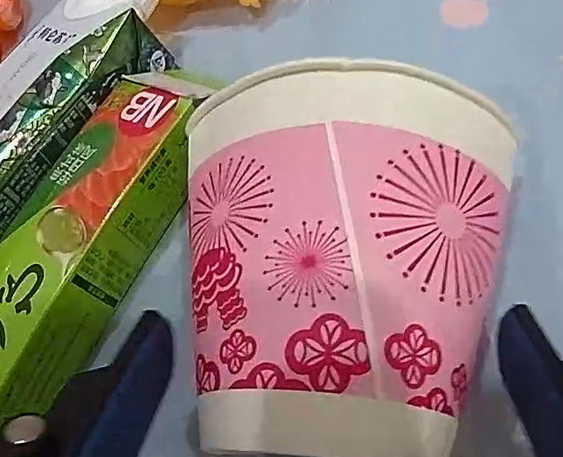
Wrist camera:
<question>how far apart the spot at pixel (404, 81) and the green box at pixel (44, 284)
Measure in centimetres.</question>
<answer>10.9 centimetres</answer>
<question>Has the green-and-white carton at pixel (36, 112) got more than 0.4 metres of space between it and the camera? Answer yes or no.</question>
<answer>no</answer>
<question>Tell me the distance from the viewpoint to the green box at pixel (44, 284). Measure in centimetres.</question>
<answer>14.2 centimetres</answer>
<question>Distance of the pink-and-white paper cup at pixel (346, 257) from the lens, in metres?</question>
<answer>0.106 metres</answer>
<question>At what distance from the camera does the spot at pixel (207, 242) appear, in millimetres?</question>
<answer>122 millimetres</answer>
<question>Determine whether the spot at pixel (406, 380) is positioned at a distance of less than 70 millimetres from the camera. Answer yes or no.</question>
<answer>no</answer>
